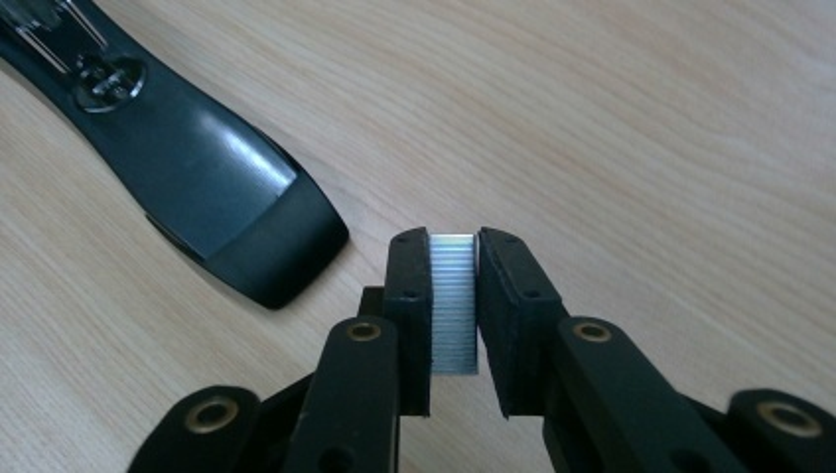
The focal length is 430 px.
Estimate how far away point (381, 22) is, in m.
0.193
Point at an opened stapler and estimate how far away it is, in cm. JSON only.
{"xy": [186, 148], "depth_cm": 15.3}
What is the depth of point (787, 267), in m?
0.157
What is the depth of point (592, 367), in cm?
6.2
